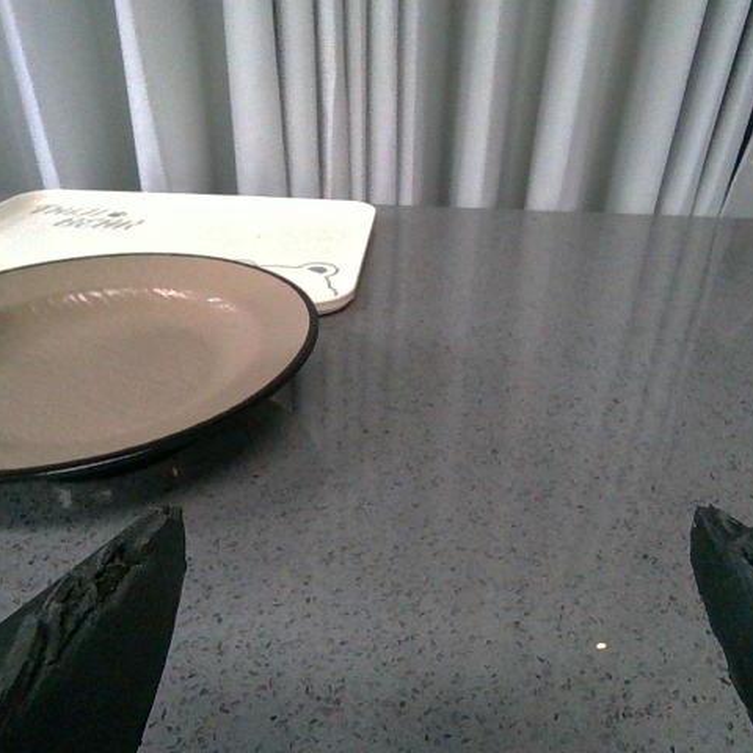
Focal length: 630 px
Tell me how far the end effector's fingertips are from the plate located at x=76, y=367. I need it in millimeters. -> 288 mm
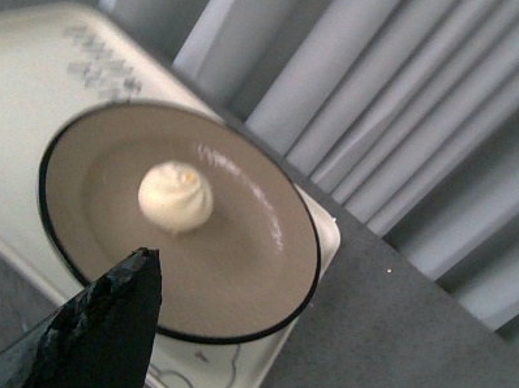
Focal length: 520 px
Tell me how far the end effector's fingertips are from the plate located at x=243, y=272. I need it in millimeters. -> 318 mm
